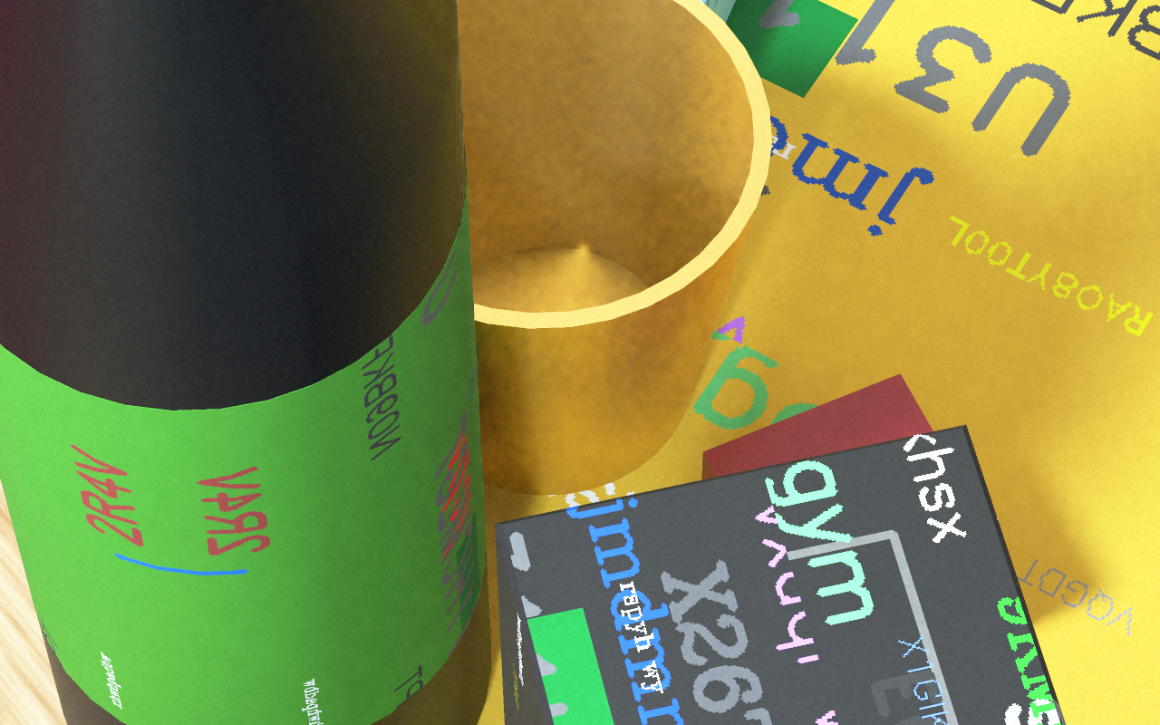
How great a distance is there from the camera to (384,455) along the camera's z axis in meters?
0.576

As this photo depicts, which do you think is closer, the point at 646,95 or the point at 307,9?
the point at 307,9

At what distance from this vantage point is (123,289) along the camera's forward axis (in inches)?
20.46

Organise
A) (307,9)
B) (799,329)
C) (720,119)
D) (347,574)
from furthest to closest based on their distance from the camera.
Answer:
(799,329)
(720,119)
(347,574)
(307,9)

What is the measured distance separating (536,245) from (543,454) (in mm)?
56

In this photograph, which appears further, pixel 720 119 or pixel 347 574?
pixel 720 119

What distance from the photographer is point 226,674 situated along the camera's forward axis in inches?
24.20

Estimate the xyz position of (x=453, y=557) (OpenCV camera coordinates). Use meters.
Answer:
(-0.020, 0.031, 0.626)

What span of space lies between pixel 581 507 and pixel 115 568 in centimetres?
12.9

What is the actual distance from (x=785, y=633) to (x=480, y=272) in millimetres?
266

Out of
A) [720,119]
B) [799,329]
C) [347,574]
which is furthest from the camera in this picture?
[799,329]

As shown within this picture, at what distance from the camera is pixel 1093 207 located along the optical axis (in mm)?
743

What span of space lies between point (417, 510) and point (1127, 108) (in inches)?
8.46

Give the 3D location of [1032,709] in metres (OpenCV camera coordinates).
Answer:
(0.054, 0.041, 0.469)

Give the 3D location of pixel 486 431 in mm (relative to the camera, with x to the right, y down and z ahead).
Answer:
(-16, 12, 688)

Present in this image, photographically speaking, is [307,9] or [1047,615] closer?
[307,9]

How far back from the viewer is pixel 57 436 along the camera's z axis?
1.847ft

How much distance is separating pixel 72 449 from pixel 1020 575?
0.207 meters

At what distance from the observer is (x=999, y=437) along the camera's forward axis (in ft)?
2.355

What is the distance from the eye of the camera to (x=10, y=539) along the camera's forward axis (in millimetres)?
706

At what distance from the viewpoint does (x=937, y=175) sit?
2.452 ft

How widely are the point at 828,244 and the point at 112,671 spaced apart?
18.0 centimetres

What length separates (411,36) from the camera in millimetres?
521
